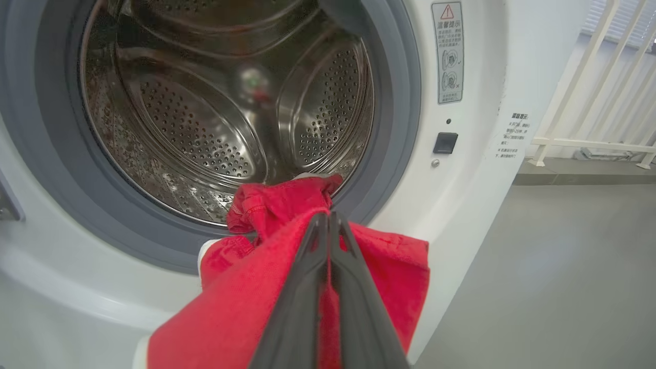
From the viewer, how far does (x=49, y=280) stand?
0.244m

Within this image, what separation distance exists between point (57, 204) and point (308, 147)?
0.470m

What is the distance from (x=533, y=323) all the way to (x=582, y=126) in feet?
4.804

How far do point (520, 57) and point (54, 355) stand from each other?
649mm

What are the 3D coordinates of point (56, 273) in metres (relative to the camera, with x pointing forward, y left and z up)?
(0.240, 0.272, -0.078)

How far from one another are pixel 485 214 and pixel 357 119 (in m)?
0.386

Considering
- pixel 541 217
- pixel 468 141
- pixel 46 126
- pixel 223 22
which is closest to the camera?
pixel 46 126

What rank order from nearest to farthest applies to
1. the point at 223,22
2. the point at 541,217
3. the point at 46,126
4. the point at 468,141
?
the point at 46,126 → the point at 468,141 → the point at 223,22 → the point at 541,217

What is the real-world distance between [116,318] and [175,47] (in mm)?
448

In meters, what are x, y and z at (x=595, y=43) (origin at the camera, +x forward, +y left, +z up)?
(1.133, -1.301, 0.741)

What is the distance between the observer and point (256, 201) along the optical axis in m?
0.290

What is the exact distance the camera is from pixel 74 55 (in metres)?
0.207

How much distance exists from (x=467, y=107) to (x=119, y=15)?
0.560 m

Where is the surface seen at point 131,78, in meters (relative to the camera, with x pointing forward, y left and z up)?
(0.464, 0.369, 0.222)

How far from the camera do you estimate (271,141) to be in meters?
0.575

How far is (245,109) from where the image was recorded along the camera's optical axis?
52.9cm

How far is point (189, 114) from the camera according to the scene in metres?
0.524

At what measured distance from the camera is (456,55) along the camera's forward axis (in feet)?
0.700

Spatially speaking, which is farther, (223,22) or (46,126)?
(223,22)

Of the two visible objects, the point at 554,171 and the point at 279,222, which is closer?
the point at 279,222

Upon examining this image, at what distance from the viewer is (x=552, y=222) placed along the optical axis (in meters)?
1.158

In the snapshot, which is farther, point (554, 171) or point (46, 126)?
point (554, 171)

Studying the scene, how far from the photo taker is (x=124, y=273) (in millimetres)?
261
